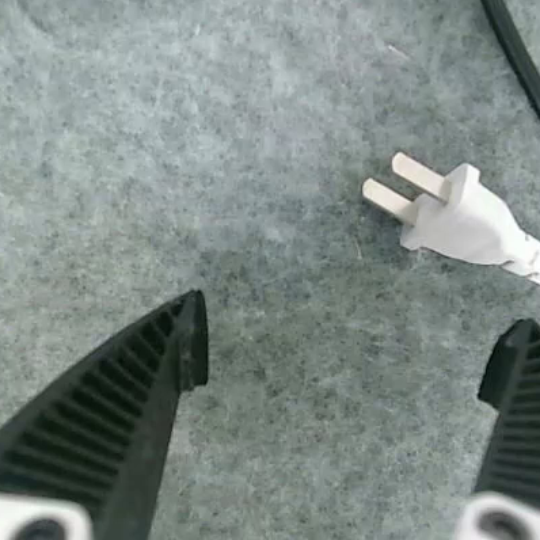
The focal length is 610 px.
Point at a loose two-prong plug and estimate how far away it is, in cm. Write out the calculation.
Position in the image: (460, 216)
Opposite edges: (458, 260), (480, 177)
Apparent size = √((480 − 458)² + (260 − 177)²) = 86 px
Real size ≈ 2.1 cm
Depth = focal length × real size / apparent size = 610 × 2.1 / 86 = 14.9 cm
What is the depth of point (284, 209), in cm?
15.5
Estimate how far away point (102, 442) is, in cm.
9.0
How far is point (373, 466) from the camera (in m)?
0.161
